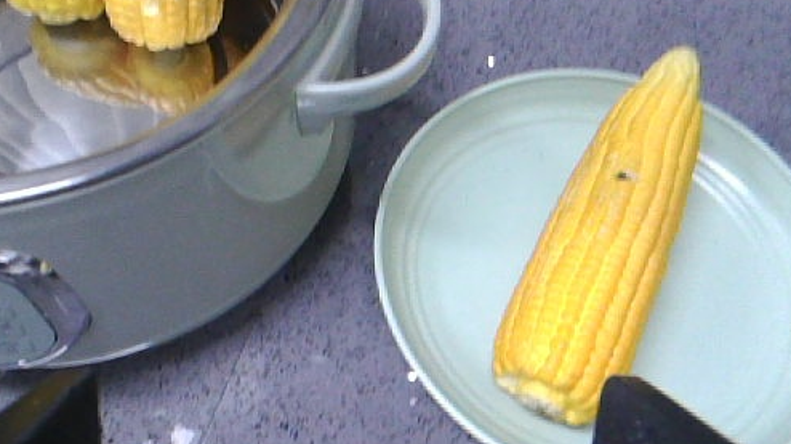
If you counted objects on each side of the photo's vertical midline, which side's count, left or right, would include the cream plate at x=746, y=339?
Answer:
right
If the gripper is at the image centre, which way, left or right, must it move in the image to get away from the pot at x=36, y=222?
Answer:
right
